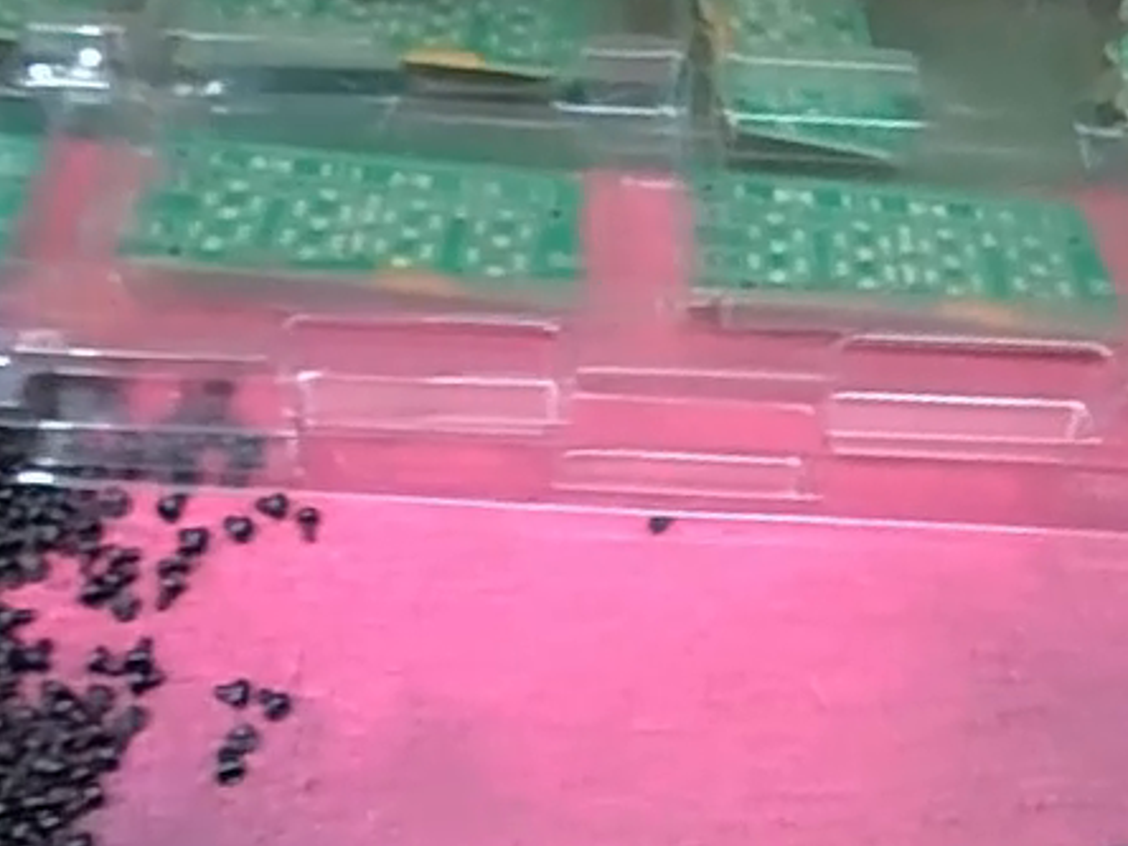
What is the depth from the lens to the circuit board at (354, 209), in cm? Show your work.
Edge pixels: (140, 200), (581, 235)
Real span parallel to the image plane: about 9.5 cm
Span in pixels = sqrt((581 - 140)^2 + (235 - 200)^2) = 442 px
Focal length: about 1480 px
Distance = focal length * real span / span in pixels = 1480 * 9.5 / 442 = 31.8 cm
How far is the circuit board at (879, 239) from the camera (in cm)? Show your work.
Edge pixels: (692, 231), (1099, 253)
Real span parallel to the image plane: about 8.9 cm
Span in pixels = sqrt((1099 - 692)^2 + (253 - 231)^2) = 408 px
Distance = focal length * real span / span in pixels = 1480 * 8.9 / 408 = 32.3 cm
